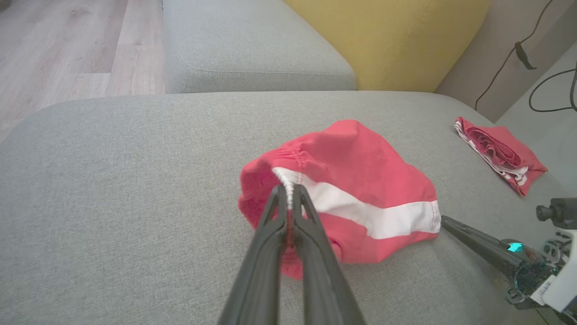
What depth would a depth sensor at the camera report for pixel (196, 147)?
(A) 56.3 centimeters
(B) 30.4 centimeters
B
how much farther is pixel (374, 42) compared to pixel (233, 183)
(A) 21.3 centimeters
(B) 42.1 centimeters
B
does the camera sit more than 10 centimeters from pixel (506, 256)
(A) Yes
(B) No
A
